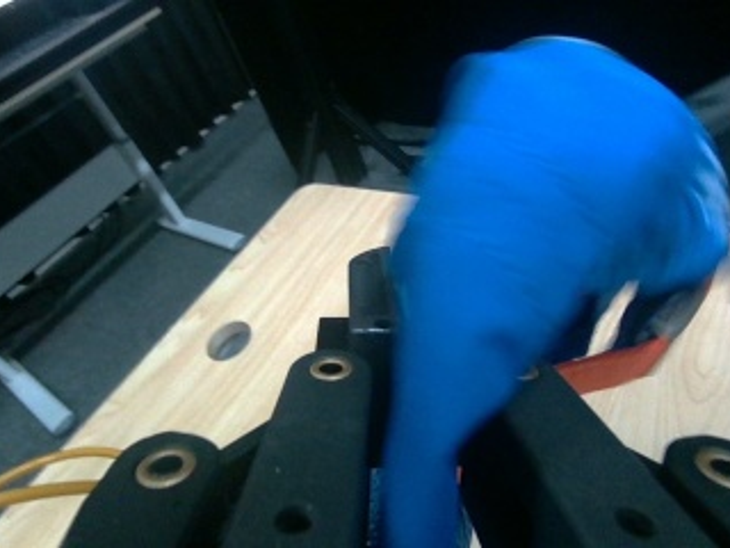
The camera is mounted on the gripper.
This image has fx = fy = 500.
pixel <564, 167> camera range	3 inches
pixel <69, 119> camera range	70 inches
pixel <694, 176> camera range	4 inches
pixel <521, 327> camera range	3 inches
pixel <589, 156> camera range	3 inches
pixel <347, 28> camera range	57 inches
